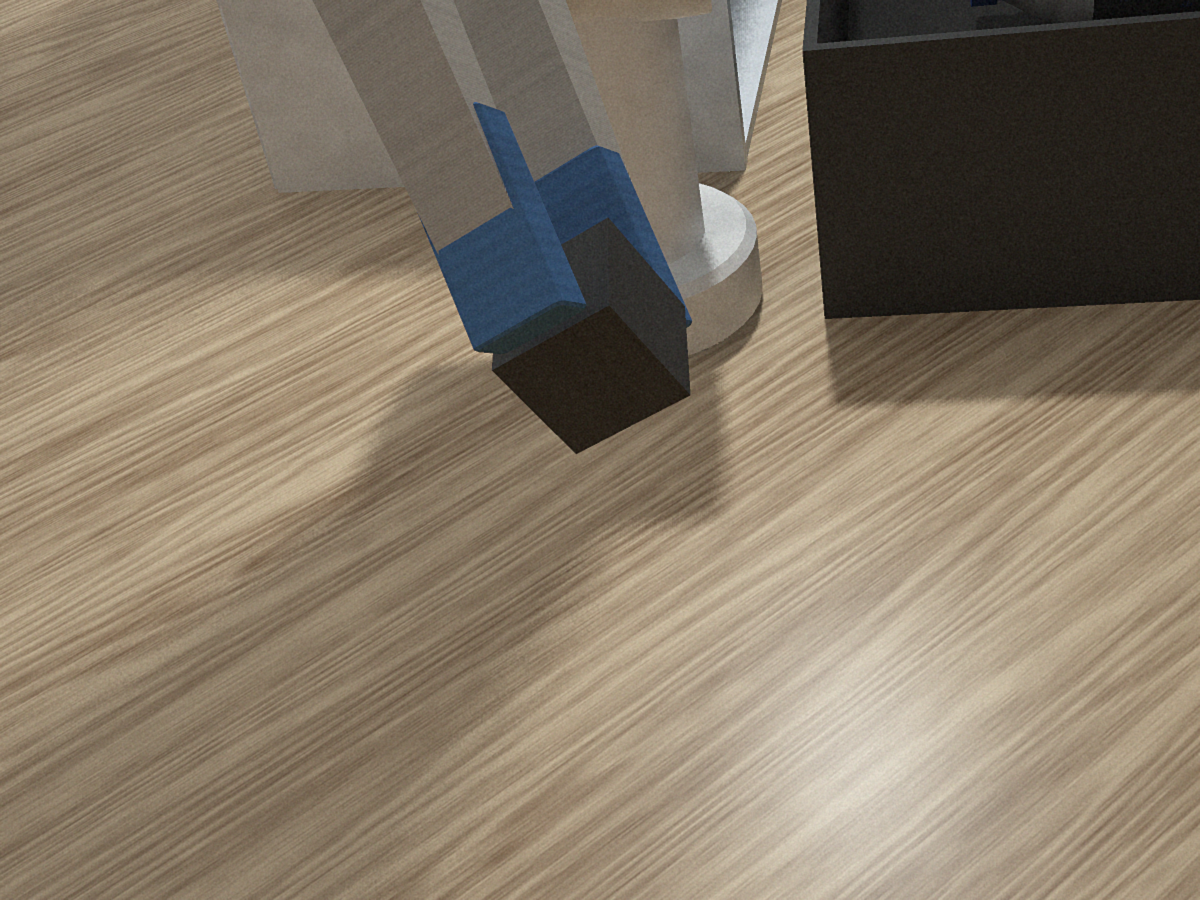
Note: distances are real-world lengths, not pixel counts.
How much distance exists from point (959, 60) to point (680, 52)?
0.11m

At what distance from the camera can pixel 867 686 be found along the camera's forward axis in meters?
0.52

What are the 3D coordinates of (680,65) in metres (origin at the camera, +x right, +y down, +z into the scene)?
(0.031, -0.148, 0.632)

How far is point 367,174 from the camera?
828 millimetres

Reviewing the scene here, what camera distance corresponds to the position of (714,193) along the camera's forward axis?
705 mm

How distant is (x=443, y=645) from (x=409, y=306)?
223 millimetres

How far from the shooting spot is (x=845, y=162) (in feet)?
2.08

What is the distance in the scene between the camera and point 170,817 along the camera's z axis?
51.8 centimetres

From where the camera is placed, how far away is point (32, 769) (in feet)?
1.79

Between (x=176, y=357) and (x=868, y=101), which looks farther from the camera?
(x=176, y=357)

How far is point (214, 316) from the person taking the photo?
75.7 centimetres

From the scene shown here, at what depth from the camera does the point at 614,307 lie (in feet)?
0.82

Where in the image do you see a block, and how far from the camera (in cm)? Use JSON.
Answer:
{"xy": [604, 346], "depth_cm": 25.3}

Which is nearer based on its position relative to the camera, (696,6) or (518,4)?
(518,4)

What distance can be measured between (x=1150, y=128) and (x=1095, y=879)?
0.962ft

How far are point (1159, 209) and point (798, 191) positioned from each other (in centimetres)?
18.6

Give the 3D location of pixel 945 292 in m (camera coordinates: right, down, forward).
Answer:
(0.140, -0.064, 0.664)

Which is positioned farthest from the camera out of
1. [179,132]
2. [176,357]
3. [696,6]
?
[179,132]
